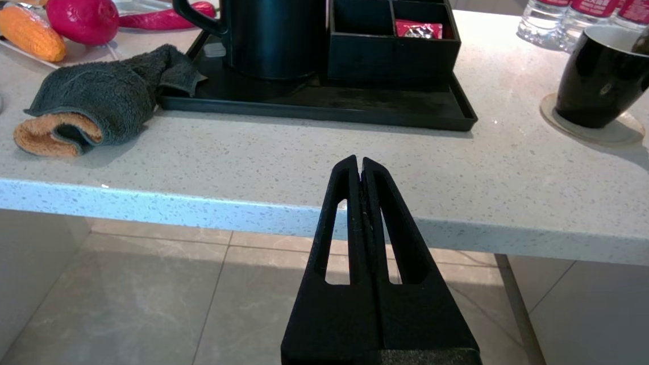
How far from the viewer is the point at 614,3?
1.898ft

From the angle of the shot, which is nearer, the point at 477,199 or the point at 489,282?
the point at 477,199

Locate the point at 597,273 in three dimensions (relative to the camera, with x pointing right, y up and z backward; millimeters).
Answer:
(681, -227, -914)

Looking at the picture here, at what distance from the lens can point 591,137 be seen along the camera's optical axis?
437 mm

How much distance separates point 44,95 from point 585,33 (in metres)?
0.574

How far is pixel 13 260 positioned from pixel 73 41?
869 mm

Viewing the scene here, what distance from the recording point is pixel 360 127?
0.418 m

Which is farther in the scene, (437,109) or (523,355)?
(523,355)

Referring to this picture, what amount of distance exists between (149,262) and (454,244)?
48.15 inches

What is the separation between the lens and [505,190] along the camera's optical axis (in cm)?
35.7

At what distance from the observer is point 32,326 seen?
43.97 inches

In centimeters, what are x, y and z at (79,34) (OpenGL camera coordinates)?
(-29.8, 18.0, -45.2)

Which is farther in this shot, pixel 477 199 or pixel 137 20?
pixel 137 20

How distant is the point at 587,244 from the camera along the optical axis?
1.072 ft

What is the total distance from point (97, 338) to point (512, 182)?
4.039 ft

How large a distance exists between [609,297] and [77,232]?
63.08 inches

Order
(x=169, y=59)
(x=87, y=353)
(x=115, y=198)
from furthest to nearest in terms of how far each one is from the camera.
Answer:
(x=87, y=353) > (x=169, y=59) > (x=115, y=198)

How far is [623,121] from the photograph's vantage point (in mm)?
467

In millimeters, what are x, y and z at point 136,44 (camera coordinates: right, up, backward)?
(-260, 190, -514)

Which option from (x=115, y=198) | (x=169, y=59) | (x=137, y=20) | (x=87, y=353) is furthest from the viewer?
(x=87, y=353)

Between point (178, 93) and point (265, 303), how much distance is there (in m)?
0.937

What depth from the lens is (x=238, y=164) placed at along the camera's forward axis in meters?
0.347

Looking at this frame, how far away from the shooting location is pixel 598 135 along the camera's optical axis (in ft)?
1.451
